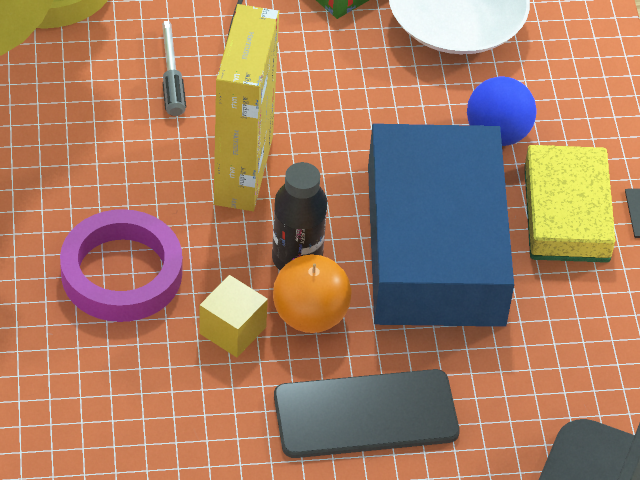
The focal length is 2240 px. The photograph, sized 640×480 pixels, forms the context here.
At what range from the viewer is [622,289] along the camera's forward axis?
2.00 meters

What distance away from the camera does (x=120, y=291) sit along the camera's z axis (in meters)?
1.94

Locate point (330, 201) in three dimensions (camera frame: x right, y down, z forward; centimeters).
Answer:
(1.0, -3.5, 204.7)

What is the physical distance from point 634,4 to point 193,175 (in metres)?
0.49

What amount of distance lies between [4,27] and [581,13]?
0.63 metres

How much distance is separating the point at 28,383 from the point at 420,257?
35.2cm

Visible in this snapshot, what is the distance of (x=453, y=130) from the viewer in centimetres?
202.6

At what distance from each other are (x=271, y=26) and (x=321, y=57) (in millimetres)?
216

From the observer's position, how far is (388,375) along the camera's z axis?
6.296 ft

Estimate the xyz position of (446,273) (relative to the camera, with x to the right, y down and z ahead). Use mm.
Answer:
(109, 29, 1923)

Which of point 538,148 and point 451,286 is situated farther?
point 538,148

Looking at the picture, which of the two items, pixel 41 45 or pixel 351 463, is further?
pixel 41 45

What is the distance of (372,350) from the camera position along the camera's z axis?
1.95 m

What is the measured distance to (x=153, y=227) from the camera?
1987 mm

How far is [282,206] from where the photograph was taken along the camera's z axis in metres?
1.93

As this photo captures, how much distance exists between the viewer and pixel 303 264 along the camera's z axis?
1922mm

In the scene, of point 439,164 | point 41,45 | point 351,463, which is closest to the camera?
point 351,463
